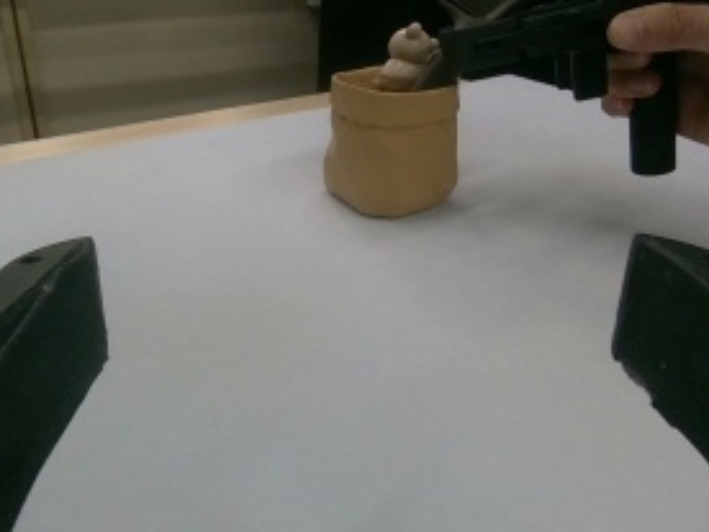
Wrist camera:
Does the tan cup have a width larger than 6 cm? yes
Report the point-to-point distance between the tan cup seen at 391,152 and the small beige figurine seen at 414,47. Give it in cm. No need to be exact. approx 7 cm
